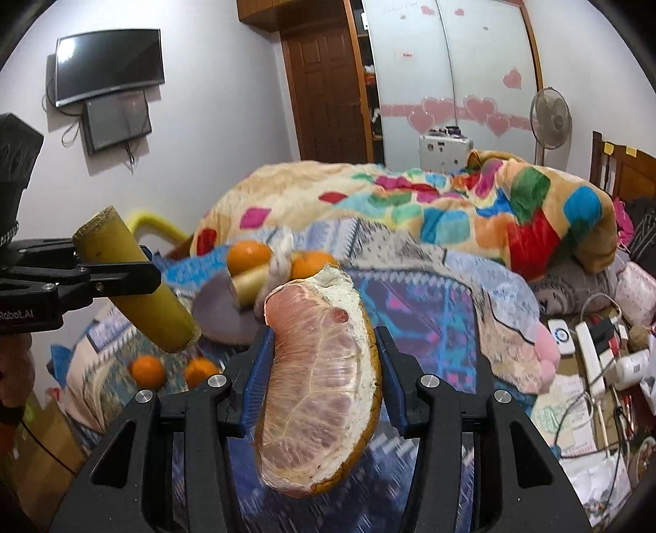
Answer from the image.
Of the spot at pixel 151,167 and the spot at pixel 326,79, the lower depth value goes to the spot at pixel 151,167.
A straight line from the spot at pixel 239,415 to the spot at pixel 326,79 would be 2.89m long.
The z-distance from the camera to the spot at pixel 521,149 is 1.35m.
